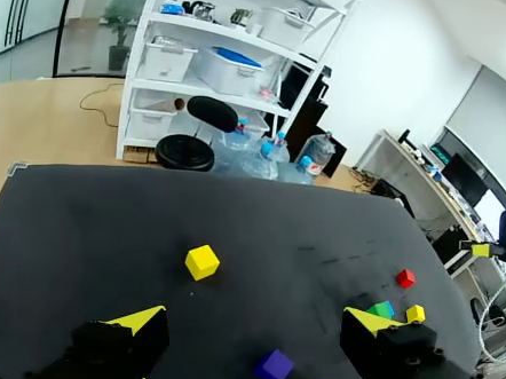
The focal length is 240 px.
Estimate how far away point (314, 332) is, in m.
0.315
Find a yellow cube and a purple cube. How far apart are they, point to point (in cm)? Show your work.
Yellow cube: pixel (200, 262), depth ≈ 28.8 cm
Purple cube: pixel (277, 365), depth ≈ 23.3 cm
Difference in the image plane ≈ 14.3 cm
Depth difference = 28.8 - 23.3 = 5.5 cm
Straight-line distance = √(difference in the image plane² + depth difference²) = √(14.3² + 5.5²) = 15.3 cm
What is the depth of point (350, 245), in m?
0.494
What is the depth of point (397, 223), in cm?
69.6
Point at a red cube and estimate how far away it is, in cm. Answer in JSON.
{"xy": [406, 277], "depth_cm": 46.0}
